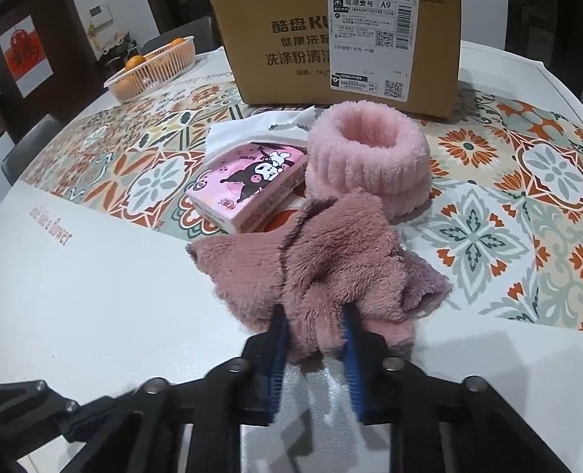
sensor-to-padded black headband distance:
Can't see any padded black headband
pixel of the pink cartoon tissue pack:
(x=248, y=185)
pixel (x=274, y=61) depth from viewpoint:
0.234m
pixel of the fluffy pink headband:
(x=367, y=153)
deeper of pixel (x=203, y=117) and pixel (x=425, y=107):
Pixel (x=203, y=117)
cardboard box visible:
Y
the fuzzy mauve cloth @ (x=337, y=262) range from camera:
0.112m
